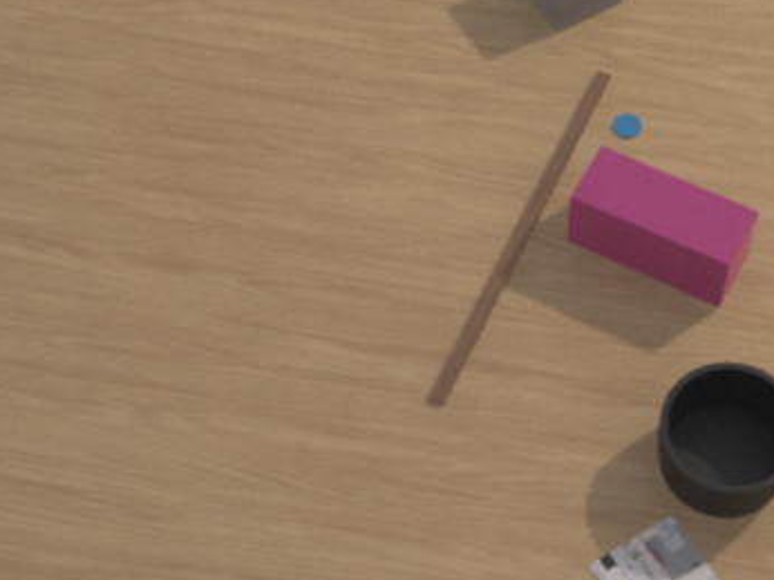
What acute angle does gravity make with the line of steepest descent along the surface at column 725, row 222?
90°.

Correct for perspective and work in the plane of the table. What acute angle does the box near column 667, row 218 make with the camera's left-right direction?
30°.

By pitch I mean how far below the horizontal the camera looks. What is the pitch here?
59°.

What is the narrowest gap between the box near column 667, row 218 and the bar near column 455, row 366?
22 mm.

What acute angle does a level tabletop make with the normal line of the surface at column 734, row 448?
90°.

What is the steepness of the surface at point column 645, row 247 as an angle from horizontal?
90°.

